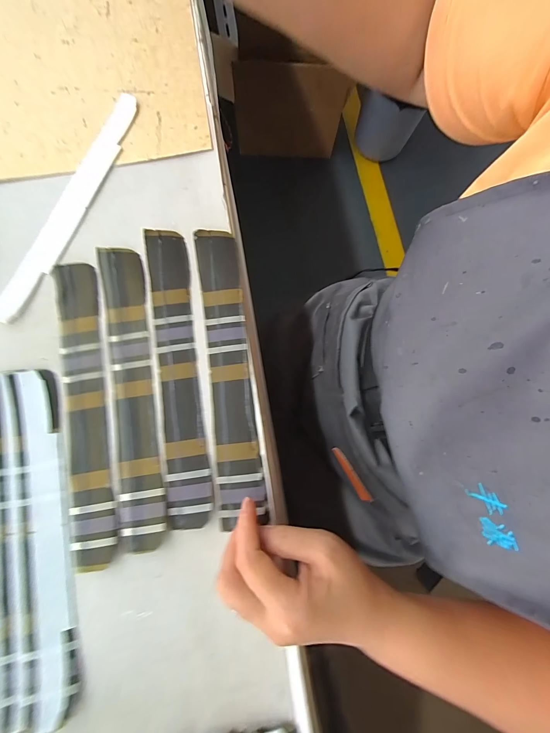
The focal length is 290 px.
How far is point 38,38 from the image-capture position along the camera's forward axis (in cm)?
31.5

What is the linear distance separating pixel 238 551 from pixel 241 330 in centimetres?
16.9

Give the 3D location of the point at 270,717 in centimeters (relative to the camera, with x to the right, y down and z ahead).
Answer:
(-0.3, 25.4, 20.8)

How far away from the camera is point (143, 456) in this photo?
24.3cm

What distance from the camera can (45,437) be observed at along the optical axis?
0.244m

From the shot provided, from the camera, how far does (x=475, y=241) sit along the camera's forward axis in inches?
6.63

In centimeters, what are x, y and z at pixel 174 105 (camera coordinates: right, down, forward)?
(-10.5, -27.2, 30.0)

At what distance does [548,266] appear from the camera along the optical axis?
14.0cm

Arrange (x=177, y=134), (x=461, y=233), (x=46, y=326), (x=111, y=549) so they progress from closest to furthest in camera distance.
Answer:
(x=461, y=233), (x=111, y=549), (x=46, y=326), (x=177, y=134)

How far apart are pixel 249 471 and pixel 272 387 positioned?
0.208m

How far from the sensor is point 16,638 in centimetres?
21.5

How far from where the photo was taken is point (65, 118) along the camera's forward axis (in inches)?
11.83

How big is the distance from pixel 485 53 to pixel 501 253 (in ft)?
0.441

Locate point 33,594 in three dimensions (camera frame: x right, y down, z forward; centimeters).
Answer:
(-18.6, 17.6, 22.2)

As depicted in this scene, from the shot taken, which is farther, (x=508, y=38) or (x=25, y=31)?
(x=25, y=31)

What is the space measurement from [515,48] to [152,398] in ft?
1.091

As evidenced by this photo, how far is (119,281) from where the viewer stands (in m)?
0.267

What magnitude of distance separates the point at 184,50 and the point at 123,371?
14.08 inches

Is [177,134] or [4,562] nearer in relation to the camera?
[4,562]

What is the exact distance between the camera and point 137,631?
21.7cm

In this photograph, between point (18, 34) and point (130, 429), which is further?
point (18, 34)

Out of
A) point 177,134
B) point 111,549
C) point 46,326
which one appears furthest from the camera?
point 177,134

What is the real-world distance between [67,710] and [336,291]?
1.528 ft
